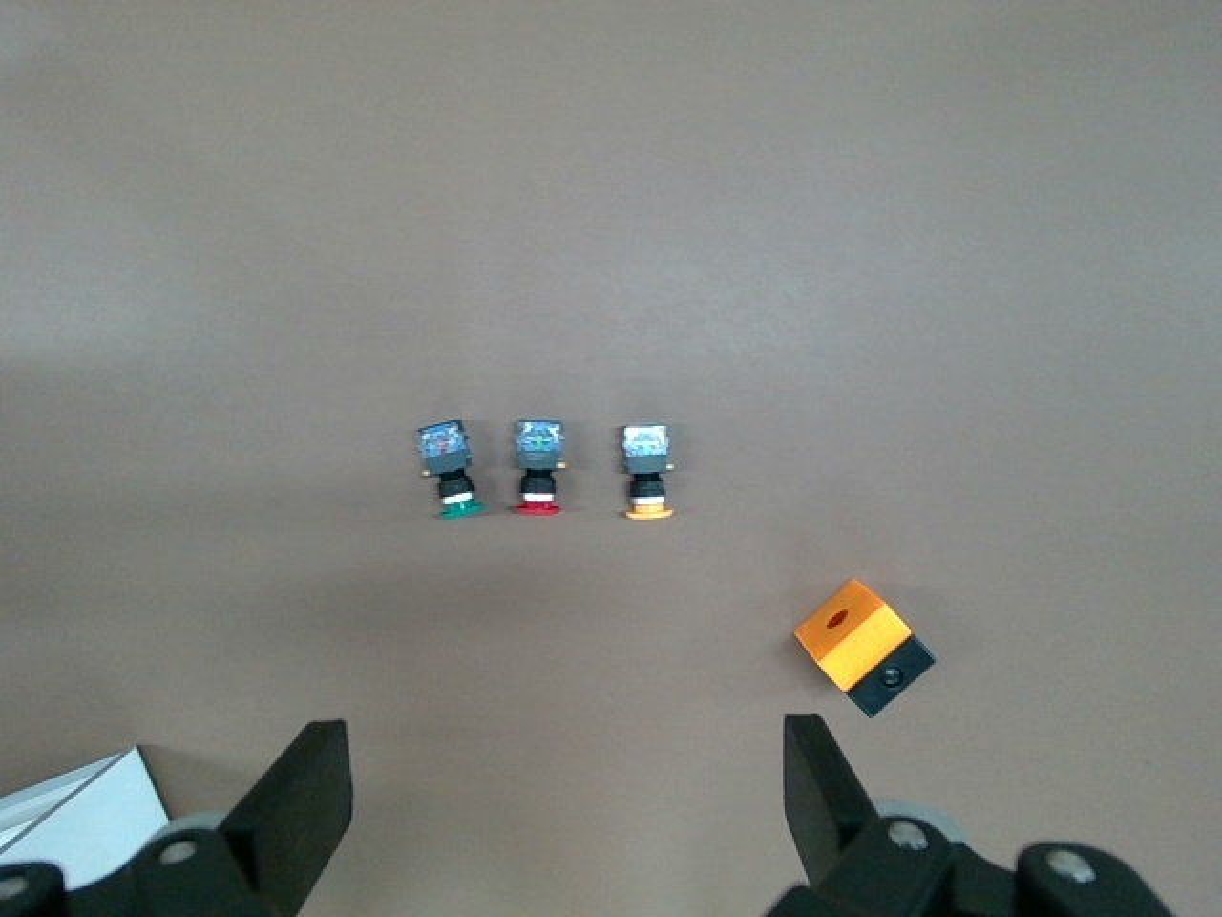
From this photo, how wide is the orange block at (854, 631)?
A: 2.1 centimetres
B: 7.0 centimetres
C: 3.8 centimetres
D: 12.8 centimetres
B
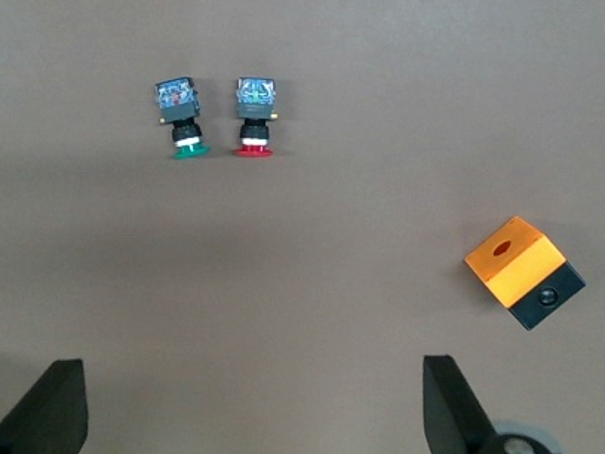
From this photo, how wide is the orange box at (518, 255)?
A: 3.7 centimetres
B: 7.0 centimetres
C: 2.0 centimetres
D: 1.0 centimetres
B
